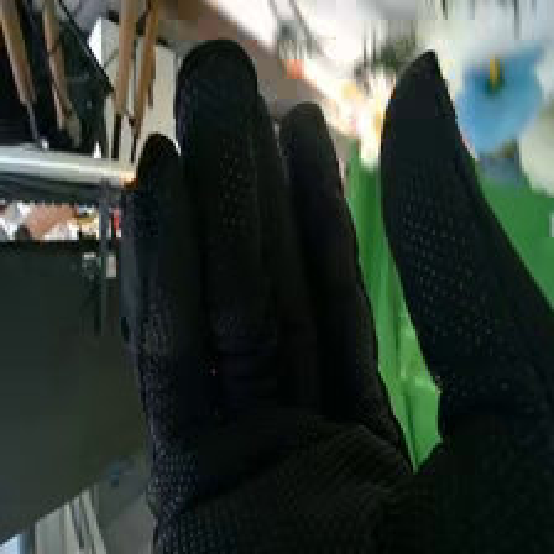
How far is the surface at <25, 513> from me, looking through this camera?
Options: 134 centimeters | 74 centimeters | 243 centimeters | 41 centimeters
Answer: 74 centimeters
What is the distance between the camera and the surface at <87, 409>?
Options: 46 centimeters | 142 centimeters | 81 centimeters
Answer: 81 centimeters
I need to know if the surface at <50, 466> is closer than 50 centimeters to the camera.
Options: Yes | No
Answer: No
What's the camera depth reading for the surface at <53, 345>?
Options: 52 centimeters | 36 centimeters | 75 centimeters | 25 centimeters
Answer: 75 centimeters
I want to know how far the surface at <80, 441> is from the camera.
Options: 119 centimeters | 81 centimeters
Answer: 81 centimeters
